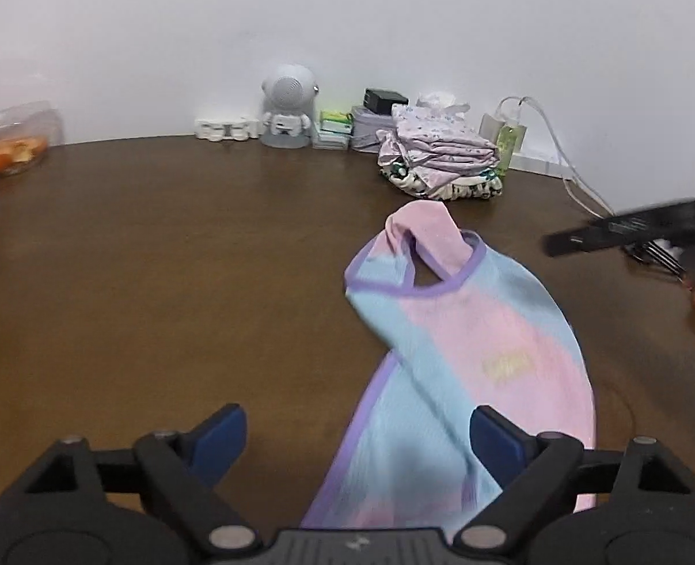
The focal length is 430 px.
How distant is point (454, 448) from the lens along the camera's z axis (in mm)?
244

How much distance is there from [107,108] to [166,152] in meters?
0.177

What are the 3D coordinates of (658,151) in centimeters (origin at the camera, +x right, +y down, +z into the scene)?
(72.4, -32.3, 78.4)

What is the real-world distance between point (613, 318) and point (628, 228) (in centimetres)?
19.9

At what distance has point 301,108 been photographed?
2.068ft

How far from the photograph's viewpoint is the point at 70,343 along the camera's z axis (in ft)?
0.903

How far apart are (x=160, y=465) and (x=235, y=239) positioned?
35.2cm

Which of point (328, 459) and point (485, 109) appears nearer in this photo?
point (328, 459)

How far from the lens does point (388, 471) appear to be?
0.227m

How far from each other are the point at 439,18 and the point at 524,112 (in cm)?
24.1

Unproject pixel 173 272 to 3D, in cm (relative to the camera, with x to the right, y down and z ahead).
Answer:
(-15.4, -1.1, 36.0)

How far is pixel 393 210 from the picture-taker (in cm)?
50.5

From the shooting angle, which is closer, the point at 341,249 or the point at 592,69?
the point at 341,249

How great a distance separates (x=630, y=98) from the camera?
705 millimetres

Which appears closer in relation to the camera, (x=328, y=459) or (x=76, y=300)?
(x=328, y=459)

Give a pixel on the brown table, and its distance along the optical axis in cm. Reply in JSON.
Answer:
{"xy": [130, 286], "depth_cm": 33.7}

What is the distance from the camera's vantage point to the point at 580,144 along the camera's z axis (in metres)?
0.765

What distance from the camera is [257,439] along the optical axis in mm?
239
